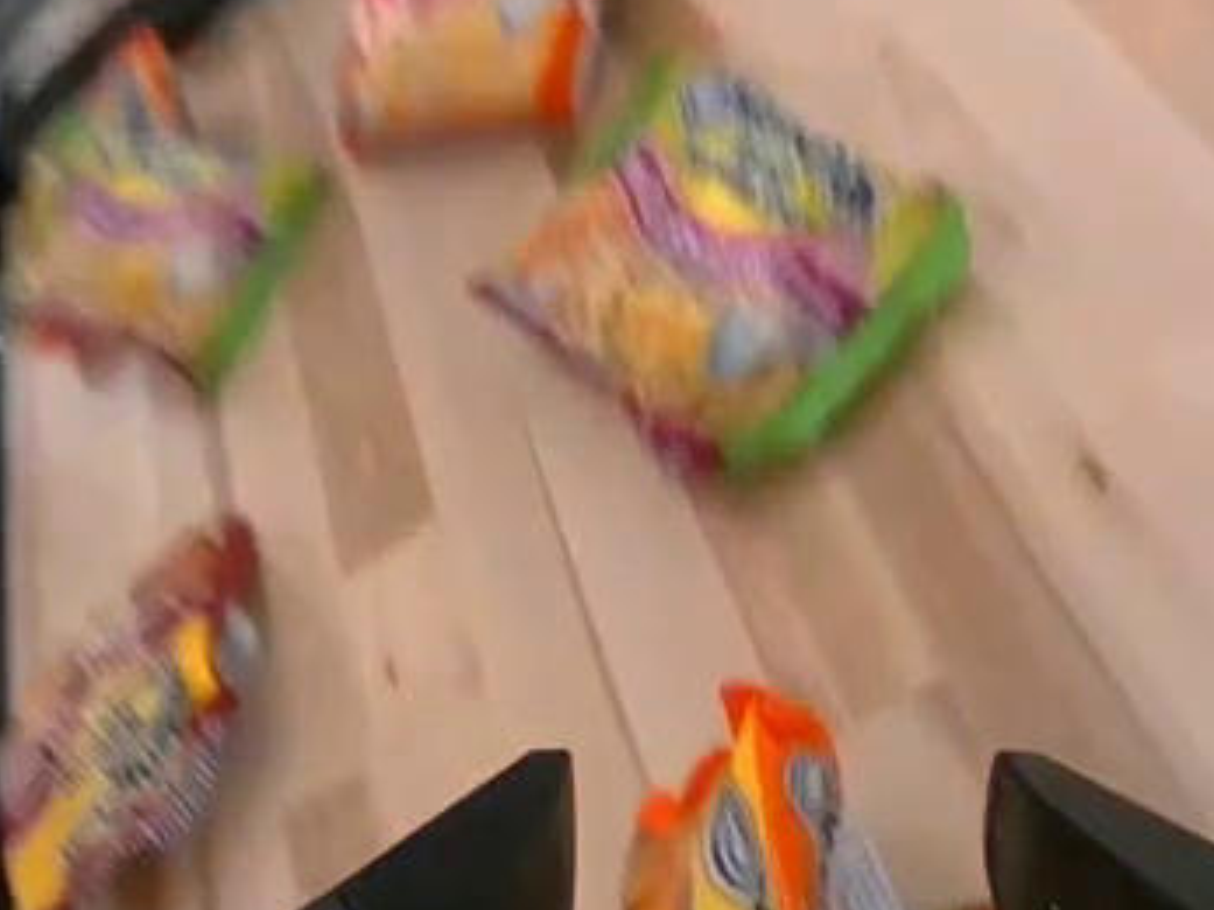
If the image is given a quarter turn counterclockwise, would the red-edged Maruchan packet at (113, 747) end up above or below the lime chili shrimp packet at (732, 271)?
below
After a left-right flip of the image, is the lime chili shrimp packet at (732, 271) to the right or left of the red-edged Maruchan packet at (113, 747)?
left
